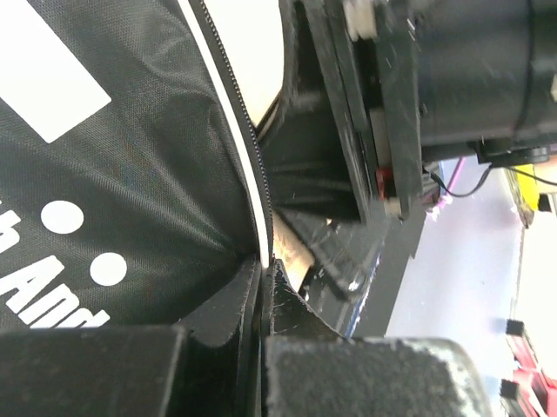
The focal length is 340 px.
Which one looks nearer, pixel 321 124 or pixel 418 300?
pixel 321 124

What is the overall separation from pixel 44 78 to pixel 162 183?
0.05 meters

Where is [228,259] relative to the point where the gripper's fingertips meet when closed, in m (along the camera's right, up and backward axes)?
(-0.016, 0.004, 0.003)

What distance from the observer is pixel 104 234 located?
4.86 inches

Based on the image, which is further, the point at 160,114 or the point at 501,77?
the point at 160,114

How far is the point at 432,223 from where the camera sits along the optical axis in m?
0.41

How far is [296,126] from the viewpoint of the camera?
138mm

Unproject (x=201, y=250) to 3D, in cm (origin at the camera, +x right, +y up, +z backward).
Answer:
(-3.4, -1.6, -14.1)

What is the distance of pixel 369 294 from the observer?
0.991 ft

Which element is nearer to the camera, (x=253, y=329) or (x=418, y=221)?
(x=253, y=329)

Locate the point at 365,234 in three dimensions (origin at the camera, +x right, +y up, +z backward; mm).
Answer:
(74, -21, -306)

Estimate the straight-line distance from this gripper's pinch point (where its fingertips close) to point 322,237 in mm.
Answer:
118

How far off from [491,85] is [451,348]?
0.10 m

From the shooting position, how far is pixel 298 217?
236 mm

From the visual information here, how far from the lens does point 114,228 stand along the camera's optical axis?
12.5cm

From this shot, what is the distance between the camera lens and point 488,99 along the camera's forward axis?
108 millimetres

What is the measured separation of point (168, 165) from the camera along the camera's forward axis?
5.33 inches

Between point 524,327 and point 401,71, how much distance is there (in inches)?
28.17

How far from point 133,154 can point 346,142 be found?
0.264 feet

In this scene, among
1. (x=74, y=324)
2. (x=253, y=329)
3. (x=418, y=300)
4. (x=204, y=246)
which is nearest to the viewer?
(x=253, y=329)

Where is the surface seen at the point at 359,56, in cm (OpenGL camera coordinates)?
(2.4, 4.9, -10.6)

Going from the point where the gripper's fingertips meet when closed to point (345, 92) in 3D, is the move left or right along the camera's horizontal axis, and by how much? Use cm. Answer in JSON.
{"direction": "right", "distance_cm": 2.8}

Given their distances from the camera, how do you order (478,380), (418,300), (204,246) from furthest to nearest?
(418,300) > (204,246) > (478,380)

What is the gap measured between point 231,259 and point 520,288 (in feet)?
2.67

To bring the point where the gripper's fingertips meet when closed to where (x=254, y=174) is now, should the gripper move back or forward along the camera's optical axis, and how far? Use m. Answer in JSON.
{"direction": "back", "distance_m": 0.027}

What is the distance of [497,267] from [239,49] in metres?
0.61

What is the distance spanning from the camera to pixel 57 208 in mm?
114
